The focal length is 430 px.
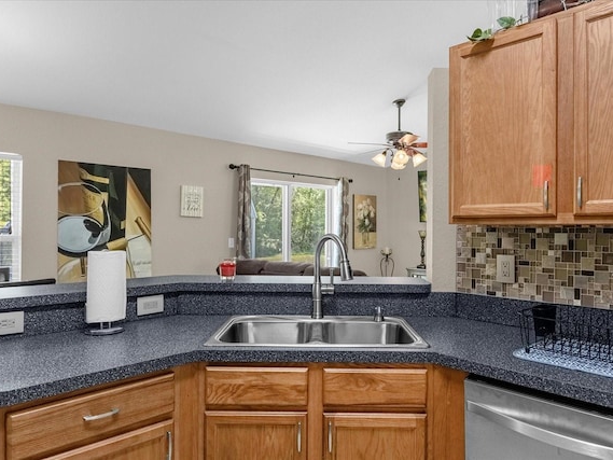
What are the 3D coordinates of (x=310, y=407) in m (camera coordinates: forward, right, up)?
(1.46, 0.01, -0.60)

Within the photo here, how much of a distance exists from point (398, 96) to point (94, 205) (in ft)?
10.5

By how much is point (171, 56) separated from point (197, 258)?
254cm

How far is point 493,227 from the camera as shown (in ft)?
6.27

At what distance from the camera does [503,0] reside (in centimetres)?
167

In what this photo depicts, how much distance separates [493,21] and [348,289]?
1265mm

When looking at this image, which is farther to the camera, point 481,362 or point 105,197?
point 105,197

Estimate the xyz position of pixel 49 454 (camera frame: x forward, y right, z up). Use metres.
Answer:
(1.16, -0.69, -0.60)

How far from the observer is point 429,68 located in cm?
352

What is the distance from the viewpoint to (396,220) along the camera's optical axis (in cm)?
730

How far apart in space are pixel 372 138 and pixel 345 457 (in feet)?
14.7

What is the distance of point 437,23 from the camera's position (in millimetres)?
2777

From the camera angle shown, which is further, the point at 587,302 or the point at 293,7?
the point at 293,7

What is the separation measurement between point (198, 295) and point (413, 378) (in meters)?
1.09

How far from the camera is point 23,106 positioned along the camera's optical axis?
396cm

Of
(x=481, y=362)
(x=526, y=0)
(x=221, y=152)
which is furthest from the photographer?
(x=221, y=152)

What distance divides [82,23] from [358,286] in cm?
236

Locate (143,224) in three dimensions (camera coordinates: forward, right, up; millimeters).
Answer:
(4713, -1762, 58)

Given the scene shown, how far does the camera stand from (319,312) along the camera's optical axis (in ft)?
6.31

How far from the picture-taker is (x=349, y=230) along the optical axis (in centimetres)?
685

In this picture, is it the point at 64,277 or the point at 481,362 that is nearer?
the point at 481,362

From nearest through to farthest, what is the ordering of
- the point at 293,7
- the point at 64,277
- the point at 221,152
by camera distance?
the point at 293,7
the point at 64,277
the point at 221,152

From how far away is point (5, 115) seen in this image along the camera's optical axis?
3884 mm
